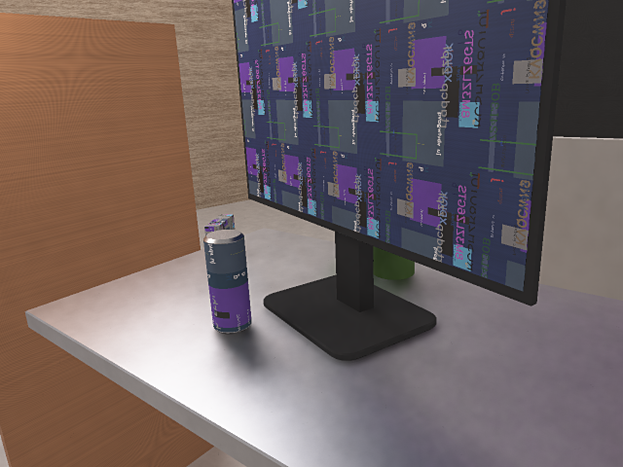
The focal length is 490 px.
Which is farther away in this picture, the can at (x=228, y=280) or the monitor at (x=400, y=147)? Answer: can
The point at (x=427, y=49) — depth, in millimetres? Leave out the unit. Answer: 480
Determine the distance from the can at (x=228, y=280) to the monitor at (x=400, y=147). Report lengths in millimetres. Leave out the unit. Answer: 275
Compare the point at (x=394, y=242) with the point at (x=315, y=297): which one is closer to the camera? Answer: point at (x=394, y=242)
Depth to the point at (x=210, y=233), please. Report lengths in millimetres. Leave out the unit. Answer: 651
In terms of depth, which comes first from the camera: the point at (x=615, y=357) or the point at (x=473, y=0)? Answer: point at (x=473, y=0)
